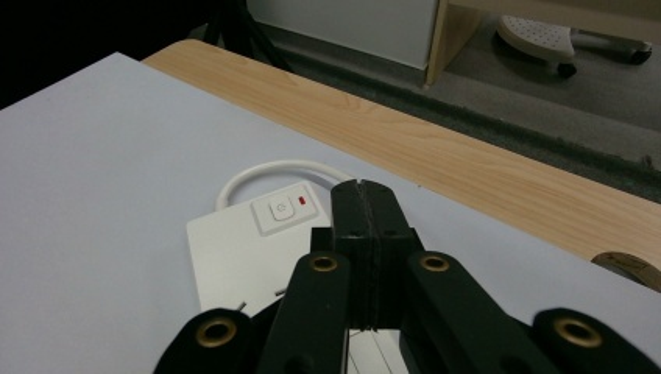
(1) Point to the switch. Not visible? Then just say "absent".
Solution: (278,211)
